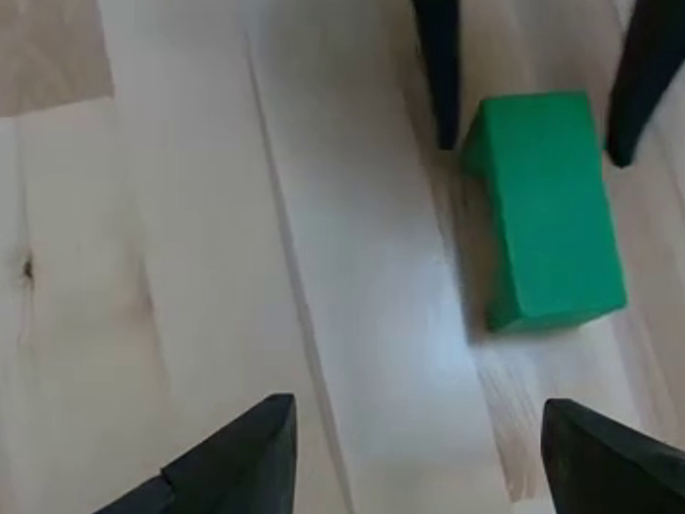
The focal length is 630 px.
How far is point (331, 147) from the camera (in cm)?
19.2
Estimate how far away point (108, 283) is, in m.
0.18
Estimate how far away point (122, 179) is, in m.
0.19
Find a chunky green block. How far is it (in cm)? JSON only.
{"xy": [533, 141], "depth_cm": 16.4}
